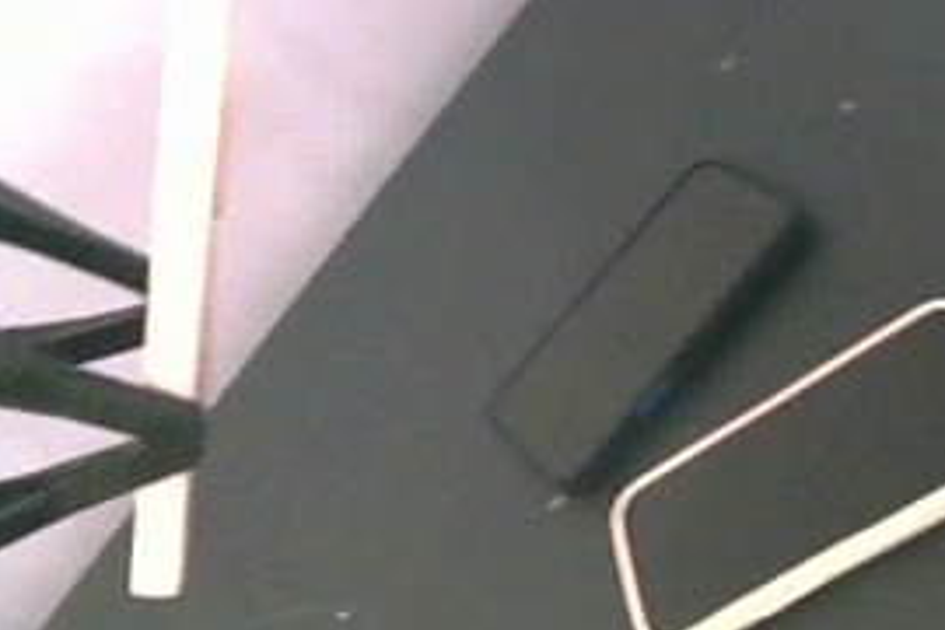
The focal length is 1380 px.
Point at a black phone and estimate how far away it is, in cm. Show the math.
Position in the image: (715, 246)
Edge pixels: (527, 454), (768, 186)
Apparent size = sqrt((768 - 527)^2 + (454 - 186)^2) = 360 px
Actual size: about 14.7 cm
Distance = focal length * actual size / apparent size = 1380 * 14.7 / 360 = 56.4 cm
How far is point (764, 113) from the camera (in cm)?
60.5
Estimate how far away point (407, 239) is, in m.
0.726
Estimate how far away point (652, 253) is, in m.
0.580
